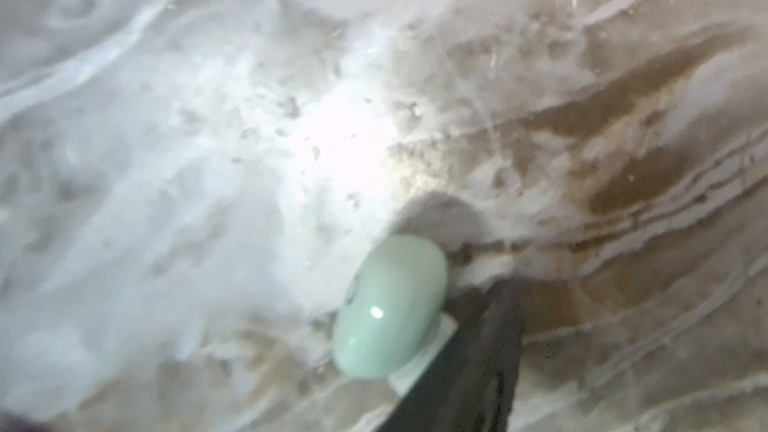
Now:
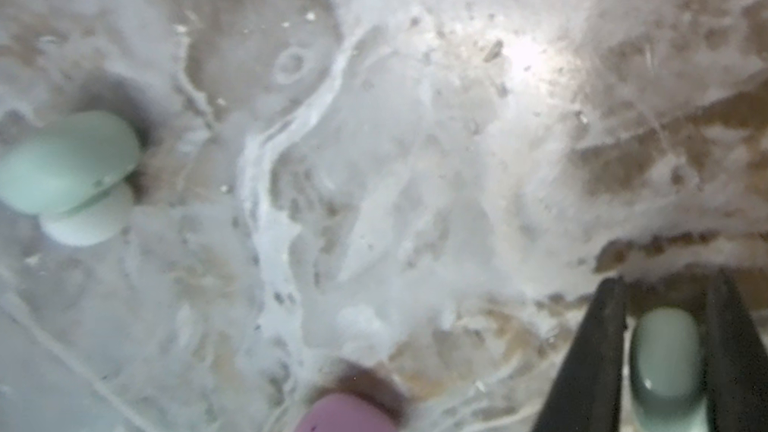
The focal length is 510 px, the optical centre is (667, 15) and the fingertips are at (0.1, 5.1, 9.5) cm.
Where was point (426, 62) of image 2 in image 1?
[255, 30]
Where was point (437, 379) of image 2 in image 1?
out of view
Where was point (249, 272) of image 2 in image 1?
out of view
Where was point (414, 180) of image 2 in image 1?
[197, 162]
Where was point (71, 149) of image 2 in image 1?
out of view
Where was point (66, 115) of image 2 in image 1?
out of view
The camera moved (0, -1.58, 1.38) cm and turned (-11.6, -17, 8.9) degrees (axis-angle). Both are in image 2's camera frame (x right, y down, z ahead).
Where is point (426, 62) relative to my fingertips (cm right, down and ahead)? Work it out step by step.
Match in image 1: (255, 30)
Lens distortion: small
With the camera's turn undone = (255, 30) rotated by (11.6, 17, -8.9) degrees = (459, -25)
Disparity in y = -25 - 62 = -87 px
Pixels from centre = -25 - 15 = -40 px
Depth = (focal length * move down - pixels from centre * move ahead) / disparity = (510 * (-1.58) - (-40) * 1.38) / (-87) = (-805.8 - (-55.2)) / (-87) = -750.6 / (-87) = 8.6 cm
Right of the camera = (x - centre x) * depth / focal length = (426 - 667) * 8.6 / 510 = -4.1 cm
Down from the camera = (y - centre y) * depth / focal length = (62 - 15) * 8.6 / 510 = 0.8 cm
From the fingertips = (right, down, depth) - fingertips = (-4.1, 0.8, 8.6) - (0.1, 5.1, 9.5) = (-4.2, -4.3, -0.9) cm
Is that point where the fingertips would close? no
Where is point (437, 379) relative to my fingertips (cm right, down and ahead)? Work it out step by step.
Match in image 1: out of view, so can't triangulate
Depth by eye ≈ 11.2 cm
Right of the camera ≈ -5.1 cm
Down from the camera ≈ 7.5 cm
From the fingertips = (right, down, depth) - fingertips = (-5.1, 7.5, 11.2) - (0.1, 5.1, 9.5) = (-5.2, 2.4, 1.7) cm
Is that point where the fingertips would close? no
